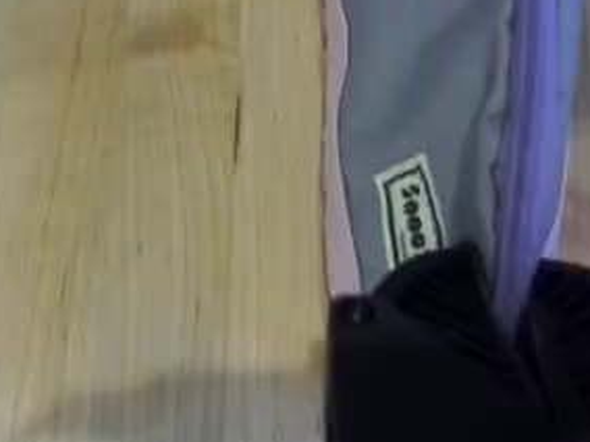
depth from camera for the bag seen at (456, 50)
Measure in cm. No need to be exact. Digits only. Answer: 21
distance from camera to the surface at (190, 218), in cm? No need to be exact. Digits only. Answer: 28
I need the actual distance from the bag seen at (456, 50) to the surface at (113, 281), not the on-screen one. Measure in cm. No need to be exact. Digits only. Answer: 15
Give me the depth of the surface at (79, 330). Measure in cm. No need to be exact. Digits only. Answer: 27
